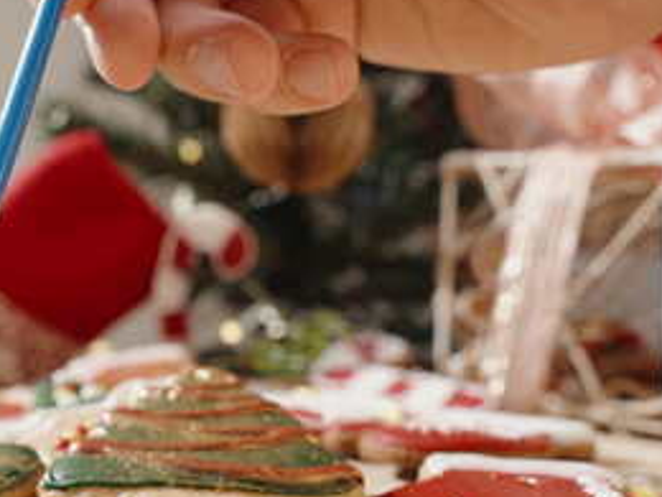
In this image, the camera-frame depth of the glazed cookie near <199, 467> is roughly 42 centimeters.
